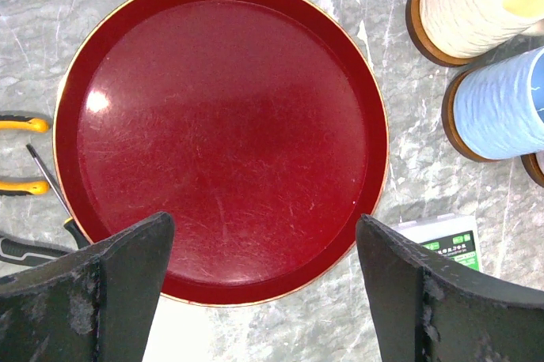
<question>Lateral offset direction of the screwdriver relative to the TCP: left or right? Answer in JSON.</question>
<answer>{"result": "left"}</answer>
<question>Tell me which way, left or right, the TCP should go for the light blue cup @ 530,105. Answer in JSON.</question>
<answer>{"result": "right"}</answer>
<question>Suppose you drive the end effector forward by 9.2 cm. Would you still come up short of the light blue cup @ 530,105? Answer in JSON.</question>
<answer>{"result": true}</answer>
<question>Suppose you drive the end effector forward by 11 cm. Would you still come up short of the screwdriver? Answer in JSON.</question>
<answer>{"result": false}</answer>
